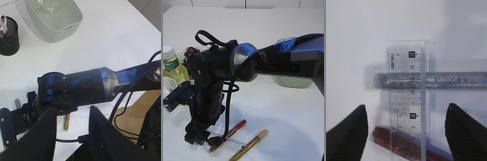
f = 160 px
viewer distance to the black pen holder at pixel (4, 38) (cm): 46.1
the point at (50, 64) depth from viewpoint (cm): 58.4
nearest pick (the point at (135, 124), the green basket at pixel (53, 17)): green basket at pixel (53, 17)
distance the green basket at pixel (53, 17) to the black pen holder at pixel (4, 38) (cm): 26.8
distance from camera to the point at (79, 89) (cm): 28.3
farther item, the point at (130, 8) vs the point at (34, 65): point at (130, 8)
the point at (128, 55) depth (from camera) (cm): 69.7
